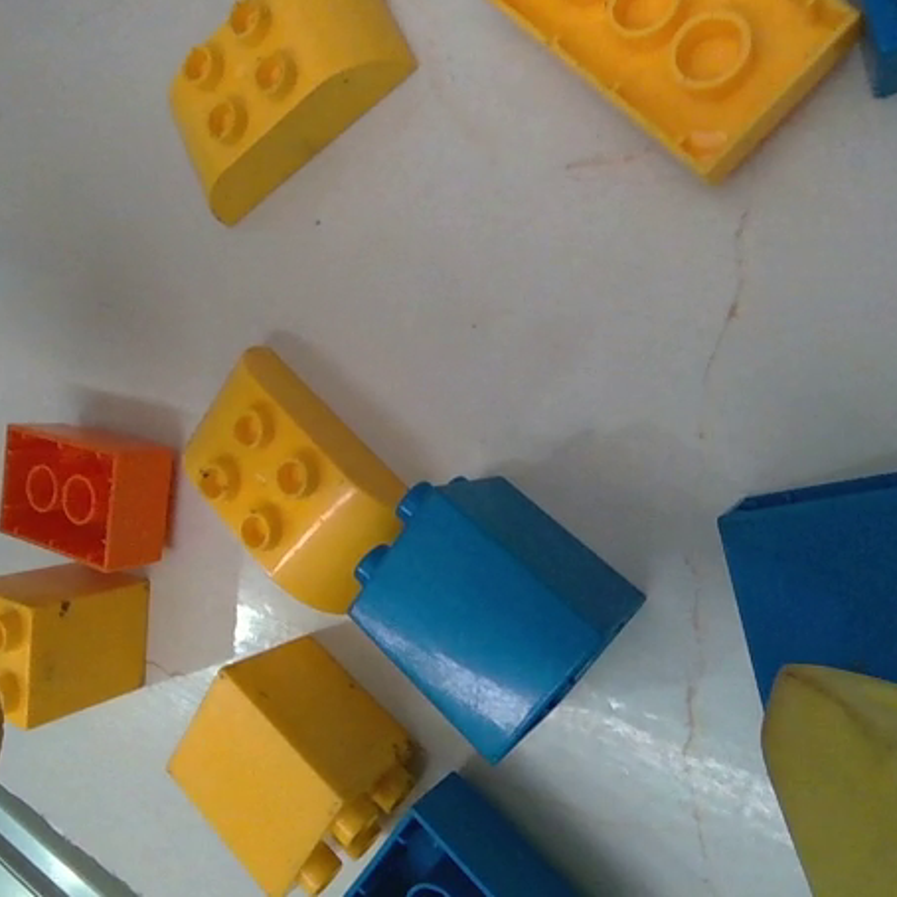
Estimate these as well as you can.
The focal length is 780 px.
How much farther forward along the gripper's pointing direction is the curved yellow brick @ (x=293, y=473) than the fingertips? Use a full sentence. The approach-axis offset between the TCP and the curved yellow brick @ (x=293, y=473) is 78 millimetres.
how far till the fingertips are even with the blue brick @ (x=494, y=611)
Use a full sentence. Counting only the direction the gripper points, the blue brick @ (x=494, y=611) is ahead of the jaw tips by 35 millimetres.
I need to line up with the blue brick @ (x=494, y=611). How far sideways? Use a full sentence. The arm's lateral step to align the jaws with the blue brick @ (x=494, y=611) is 19 millimetres to the right.
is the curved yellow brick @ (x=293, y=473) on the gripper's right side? no
